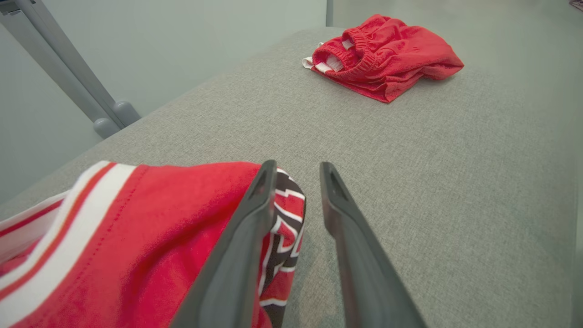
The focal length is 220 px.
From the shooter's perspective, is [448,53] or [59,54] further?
[59,54]

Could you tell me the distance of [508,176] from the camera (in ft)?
0.68

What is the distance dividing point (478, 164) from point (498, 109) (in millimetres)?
111

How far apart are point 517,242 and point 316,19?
3.438ft

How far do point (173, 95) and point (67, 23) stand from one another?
10.11 inches

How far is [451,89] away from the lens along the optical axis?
28.5 centimetres

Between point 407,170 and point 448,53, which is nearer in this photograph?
point 407,170

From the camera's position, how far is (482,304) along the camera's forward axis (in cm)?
14.4

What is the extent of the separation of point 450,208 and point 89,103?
64.9cm

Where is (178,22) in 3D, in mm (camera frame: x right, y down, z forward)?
(-276, -328, 534)

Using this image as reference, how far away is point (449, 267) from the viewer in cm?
15.6

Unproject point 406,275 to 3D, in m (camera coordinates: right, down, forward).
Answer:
(0.080, 0.083, 0.151)

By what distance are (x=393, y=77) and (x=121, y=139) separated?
33.5 centimetres

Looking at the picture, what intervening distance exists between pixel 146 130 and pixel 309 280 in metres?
0.25

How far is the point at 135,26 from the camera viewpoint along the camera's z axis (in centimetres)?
46.9

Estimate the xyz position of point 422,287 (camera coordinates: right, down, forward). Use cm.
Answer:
(9.0, 9.0, 14.7)

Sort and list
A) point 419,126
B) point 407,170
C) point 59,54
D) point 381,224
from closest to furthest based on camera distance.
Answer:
point 381,224 < point 407,170 < point 419,126 < point 59,54

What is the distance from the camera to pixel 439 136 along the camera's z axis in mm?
232

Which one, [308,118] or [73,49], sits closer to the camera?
[308,118]

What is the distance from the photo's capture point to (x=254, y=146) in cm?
22.7

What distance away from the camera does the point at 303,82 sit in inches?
11.85

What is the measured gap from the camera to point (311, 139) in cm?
23.0

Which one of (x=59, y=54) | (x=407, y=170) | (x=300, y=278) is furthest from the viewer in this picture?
(x=59, y=54)
